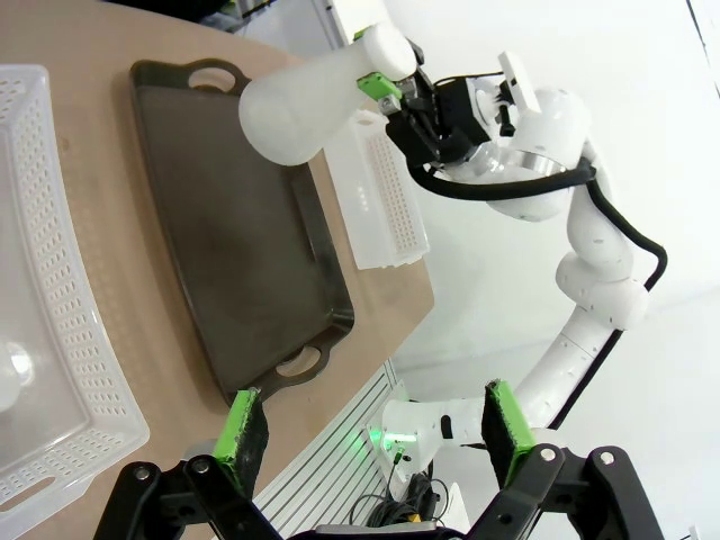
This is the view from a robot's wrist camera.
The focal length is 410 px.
1. Is the spot at pixel x=122, y=273 more distant from the camera than 500 mm? Answer yes or no.
No.
2. Quick one: the spot at pixel x=246, y=298 or the spot at pixel x=551, y=473, which is farther out from the camera? Tell me briefly.
The spot at pixel x=246, y=298 is the farther one.
3. which one is more distant the spot at pixel x=204, y=80 or the spot at pixel x=658, y=336
Tell me briefly.
The spot at pixel x=658, y=336 lies farther out.
4. Find the depth of the spot at pixel x=558, y=468. Tell me briefly.
Depth: 84 mm.
5. From where this photo was taken, how far away is the spot at pixel x=23, y=331? Tell me briefly.
I'd say 235 mm.
